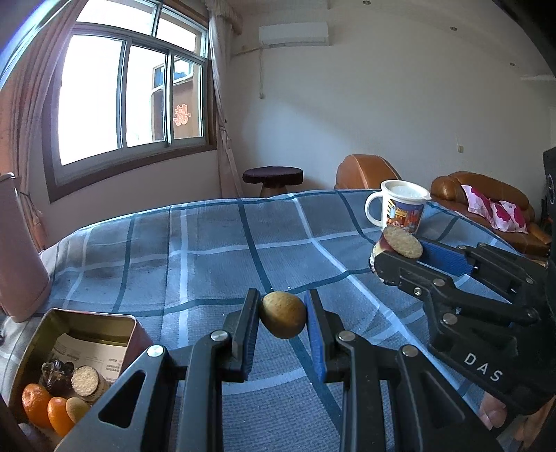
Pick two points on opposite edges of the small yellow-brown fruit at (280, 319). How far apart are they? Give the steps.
Actual size ≈ 2.4 cm
Endpoints: (274, 335), (291, 293)
Size in the image = sqrt((291 - 274)^2 + (335 - 293)^2) = 45 px
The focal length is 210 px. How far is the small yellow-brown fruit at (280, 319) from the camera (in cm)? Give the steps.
Distance = focal length * actual size / size in the image = 210 * 2.4 / 45 = 11.2 cm
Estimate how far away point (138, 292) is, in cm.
23.7
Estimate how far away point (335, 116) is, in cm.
207.2
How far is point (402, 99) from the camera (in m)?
1.764
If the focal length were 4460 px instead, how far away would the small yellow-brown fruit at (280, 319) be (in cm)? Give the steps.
Distance = focal length * actual size / size in the image = 4460 * 2.4 / 45 = 237.9 cm
